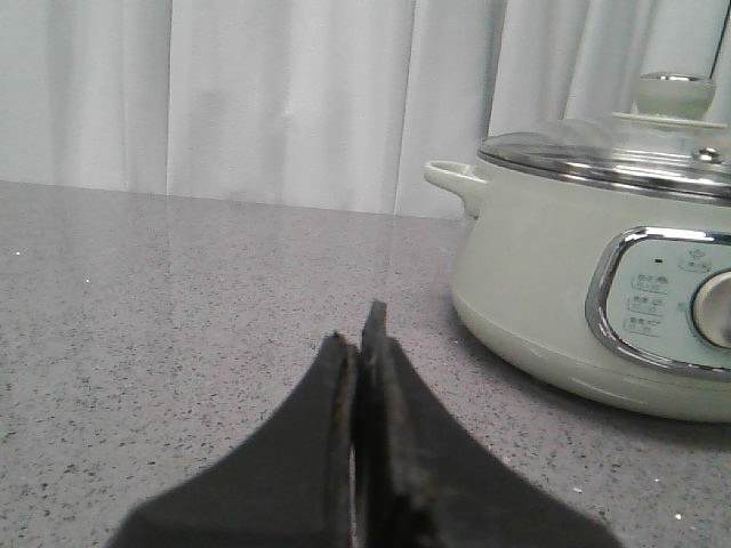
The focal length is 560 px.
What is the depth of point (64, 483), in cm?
23.9
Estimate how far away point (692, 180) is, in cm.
27.2
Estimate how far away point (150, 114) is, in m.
0.75
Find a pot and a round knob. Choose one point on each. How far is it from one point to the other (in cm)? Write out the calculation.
Pot: at (592, 273), depth ≈ 29.7 cm
Round knob: at (712, 305), depth ≈ 27.0 cm
Difference across the image ≈ 4.8 cm
Depth difference = 29.7 - 27.0 = 2.7 cm
Straight-line distance = √(difference across the image² + depth difference²) = √(4.8² + 2.7²) = 5.5 cm
